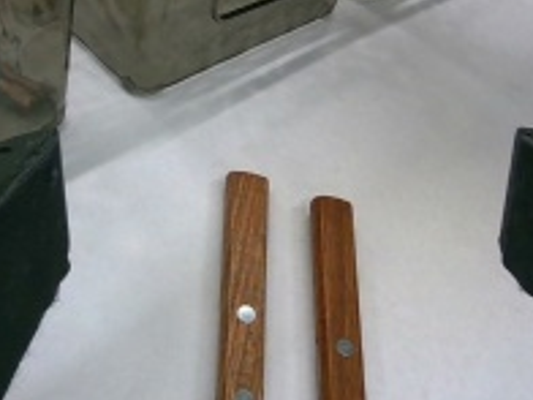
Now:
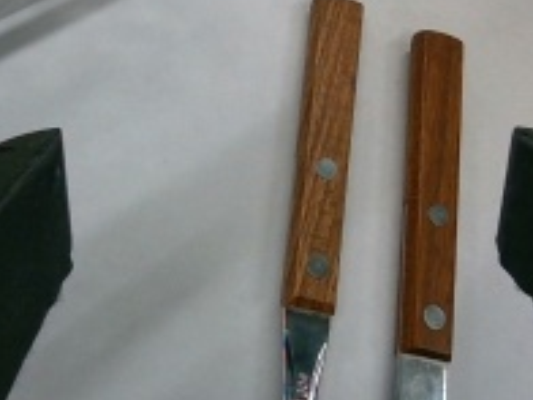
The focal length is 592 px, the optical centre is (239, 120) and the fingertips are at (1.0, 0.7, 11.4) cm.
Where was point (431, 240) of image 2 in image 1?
[340, 370]
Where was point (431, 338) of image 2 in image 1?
out of view
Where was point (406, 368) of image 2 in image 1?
out of view
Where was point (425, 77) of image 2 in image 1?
[323, 233]
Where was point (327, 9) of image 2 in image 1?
[238, 184]
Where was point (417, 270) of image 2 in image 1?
[331, 398]
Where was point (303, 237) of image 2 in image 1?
[230, 375]
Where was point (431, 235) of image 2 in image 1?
[340, 366]
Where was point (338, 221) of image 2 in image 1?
[259, 359]
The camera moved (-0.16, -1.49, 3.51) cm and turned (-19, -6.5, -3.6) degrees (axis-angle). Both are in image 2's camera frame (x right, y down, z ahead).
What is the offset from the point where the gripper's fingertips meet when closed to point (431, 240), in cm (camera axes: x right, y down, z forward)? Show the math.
Same point in image 1: (340, 370)
Lens distortion: small
Without the rotation = (340, 370) rotated by (19, 6.5, 3.6) degrees = (391, 171)
Disparity in y = 171 − 240 = -69 px
Pixels from centre = 171 − 120 = 51 px
Depth = (focal length × move down − pixels from centre × move ahead) ÷ disparity = (592 × (-1.49) − 51 × 3.51) ÷ (-69) = (-882.08 − 179.01) ÷ (-69) = -1061.09 ÷ (-69) = 15.4 cm
Right of the camera = (x − centre x) × depth ÷ focal length = (431 − 239) × 15.4 ÷ 592 = 5.0 cm
Down from the camera = (y − centre y) × depth ÷ focal length = (240 − 120) × 15.4 ÷ 592 = 3.1 cm
Offset = (right, down, depth) − fingertips = (5.0, 3.1, 15.4) − (1.0, 0.7, 11.4) = (4.0, 2.4, 4.0) cm
Would closing now pinch that exact spot? no
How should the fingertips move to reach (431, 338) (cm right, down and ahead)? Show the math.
Same point in image 1: out of view, so can't triangulate
Estimated depth ≈ 14.7 cm
Right of the camera = (x − centre x) × depth ÷ focal length = (431 − 239) × 14.7 ÷ 592 = 4.8 cm
Down from the camera = (y − centre y) × depth ÷ focal length = (338 − 120) × 14.7 ÷ 592 = 5.4 cm
Offset = (right, down, depth) − fingertips = (4.8, 5.4, 14.7) − (1.0, 0.7, 11.4) = (3.8, 4.7, 3.3) cm
Would closing now pinch that exact spot? no
